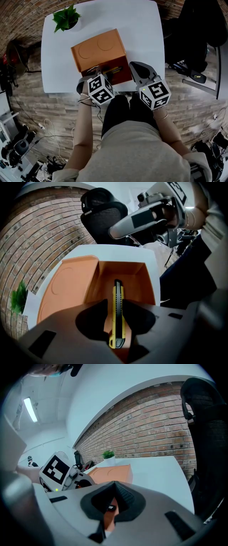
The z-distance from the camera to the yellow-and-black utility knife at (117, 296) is 0.121m.
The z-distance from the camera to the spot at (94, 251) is 0.309m.
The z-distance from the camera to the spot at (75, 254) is 0.333m.
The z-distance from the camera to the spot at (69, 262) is 0.144m.
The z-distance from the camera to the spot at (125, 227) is 0.071m.
